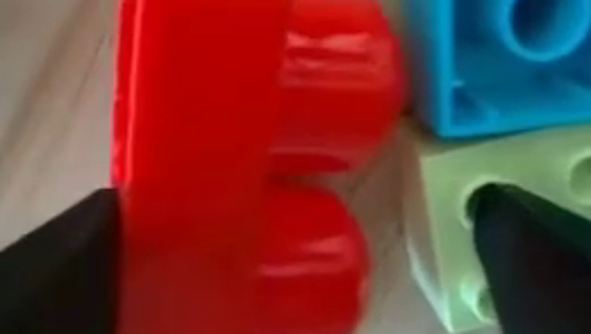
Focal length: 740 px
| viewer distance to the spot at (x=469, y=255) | 0.11 meters. |
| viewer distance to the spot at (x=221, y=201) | 0.09 meters. |
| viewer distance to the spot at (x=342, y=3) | 0.10 meters. |
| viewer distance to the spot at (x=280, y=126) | 0.09 meters. |
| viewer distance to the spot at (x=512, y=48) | 0.09 meters. |
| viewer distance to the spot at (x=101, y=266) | 0.09 meters. |
